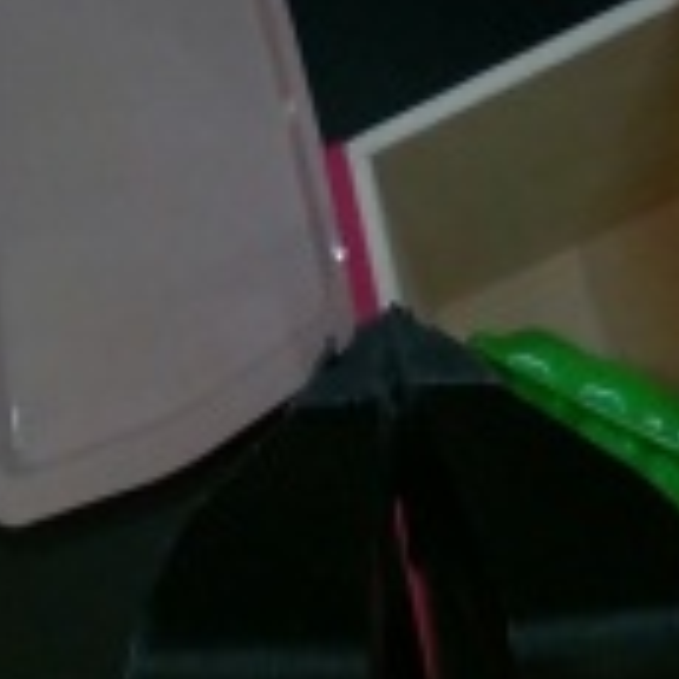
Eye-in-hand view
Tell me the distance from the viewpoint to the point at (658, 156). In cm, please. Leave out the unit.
30.0
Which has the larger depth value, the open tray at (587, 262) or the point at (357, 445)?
open tray at (587, 262)
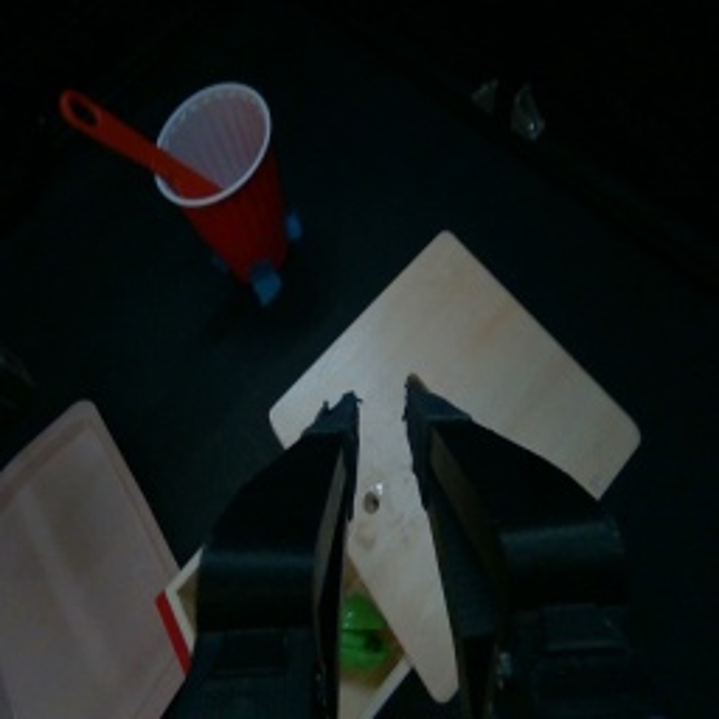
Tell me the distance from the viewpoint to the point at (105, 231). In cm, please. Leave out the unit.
56.6
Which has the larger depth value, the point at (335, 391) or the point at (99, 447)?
point at (99, 447)
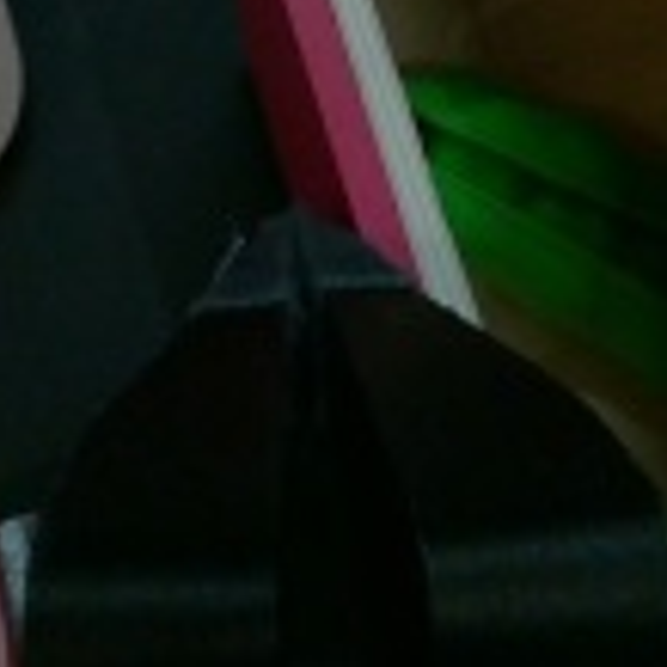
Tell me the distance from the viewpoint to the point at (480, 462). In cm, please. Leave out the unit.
8.7
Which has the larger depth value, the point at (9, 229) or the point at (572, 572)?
point at (9, 229)
